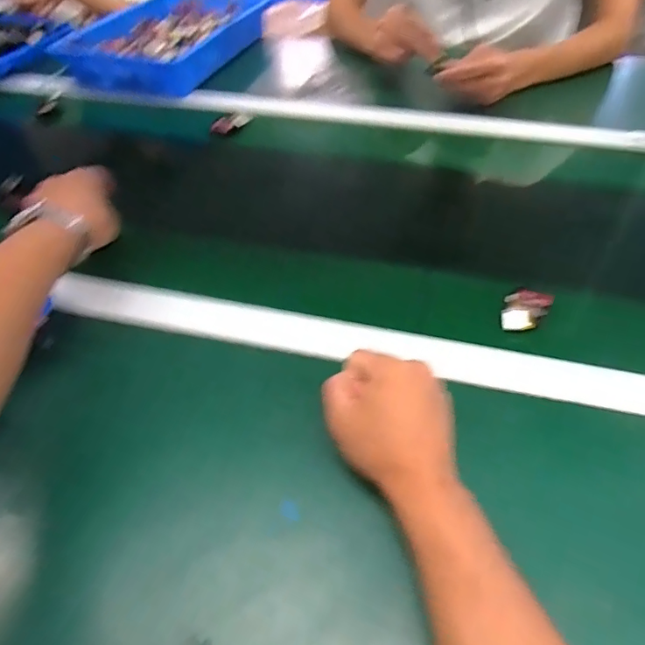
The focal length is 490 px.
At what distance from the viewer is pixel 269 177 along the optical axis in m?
1.218

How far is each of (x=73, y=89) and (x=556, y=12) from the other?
2.775ft

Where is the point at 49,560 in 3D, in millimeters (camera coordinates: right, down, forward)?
(-228, 199, 428)

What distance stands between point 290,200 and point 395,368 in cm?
99.1

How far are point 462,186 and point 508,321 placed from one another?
0.797 m

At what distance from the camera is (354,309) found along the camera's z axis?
54.48 inches

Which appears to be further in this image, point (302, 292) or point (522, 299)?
point (302, 292)

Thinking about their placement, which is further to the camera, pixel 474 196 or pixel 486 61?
pixel 474 196

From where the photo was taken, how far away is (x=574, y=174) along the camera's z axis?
3.543 ft

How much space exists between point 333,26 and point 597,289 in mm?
684

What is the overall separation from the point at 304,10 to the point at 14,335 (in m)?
2.495

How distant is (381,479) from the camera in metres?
0.322

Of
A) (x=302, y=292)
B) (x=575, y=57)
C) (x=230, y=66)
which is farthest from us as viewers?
(x=302, y=292)

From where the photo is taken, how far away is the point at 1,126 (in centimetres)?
108.4

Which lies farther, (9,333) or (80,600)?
(80,600)

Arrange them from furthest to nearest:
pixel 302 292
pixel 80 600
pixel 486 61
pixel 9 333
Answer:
pixel 302 292, pixel 486 61, pixel 80 600, pixel 9 333

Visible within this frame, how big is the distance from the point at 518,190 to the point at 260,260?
2.134ft

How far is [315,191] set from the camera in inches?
49.54

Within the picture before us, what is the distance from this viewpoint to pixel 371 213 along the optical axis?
1301 mm

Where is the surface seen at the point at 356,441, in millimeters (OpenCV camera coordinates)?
(23, 79, 332)

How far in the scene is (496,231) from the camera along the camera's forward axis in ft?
3.942

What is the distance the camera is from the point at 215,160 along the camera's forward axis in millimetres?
1144

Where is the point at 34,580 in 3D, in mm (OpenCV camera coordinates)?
(-237, 212, 422)
